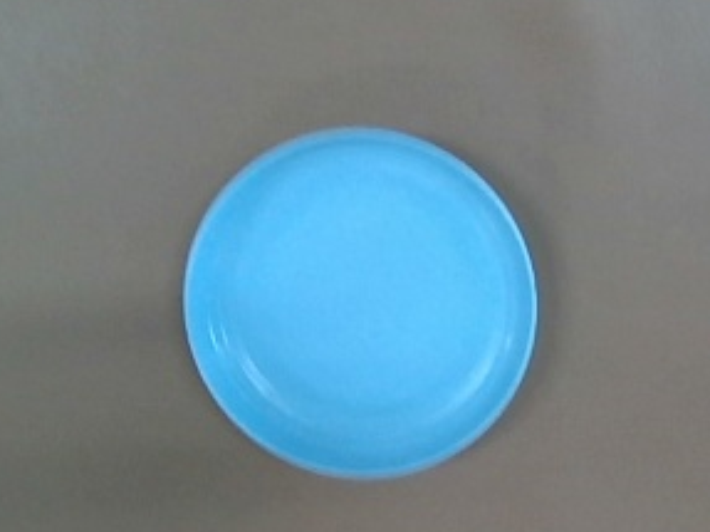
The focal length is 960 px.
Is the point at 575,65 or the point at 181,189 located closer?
the point at 575,65

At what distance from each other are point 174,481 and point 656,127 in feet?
1.167

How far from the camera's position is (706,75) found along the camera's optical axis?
524 mm

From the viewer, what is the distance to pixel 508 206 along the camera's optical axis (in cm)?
54.8

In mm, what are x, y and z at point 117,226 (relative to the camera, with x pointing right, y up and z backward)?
(-135, 22, -577)

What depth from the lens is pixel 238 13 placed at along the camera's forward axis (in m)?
0.550

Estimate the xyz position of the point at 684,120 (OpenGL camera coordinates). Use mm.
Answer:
(187, 83, -529)

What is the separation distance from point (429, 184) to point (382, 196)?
2.8 centimetres

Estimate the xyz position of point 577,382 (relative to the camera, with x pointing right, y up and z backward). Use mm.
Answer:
(133, -69, -558)

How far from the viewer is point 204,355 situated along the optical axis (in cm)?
55.8

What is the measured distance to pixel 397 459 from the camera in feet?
1.837

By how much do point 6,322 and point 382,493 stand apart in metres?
0.244

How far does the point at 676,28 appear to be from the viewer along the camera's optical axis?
20.55 inches

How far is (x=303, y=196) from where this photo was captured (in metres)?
0.555

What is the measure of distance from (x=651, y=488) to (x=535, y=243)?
0.167 meters

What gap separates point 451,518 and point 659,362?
6.22 inches

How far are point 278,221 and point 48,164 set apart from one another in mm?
136

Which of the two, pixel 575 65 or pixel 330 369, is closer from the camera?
pixel 575 65

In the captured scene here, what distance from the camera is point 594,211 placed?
542 mm

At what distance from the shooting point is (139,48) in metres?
0.559

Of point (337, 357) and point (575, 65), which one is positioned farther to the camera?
point (337, 357)
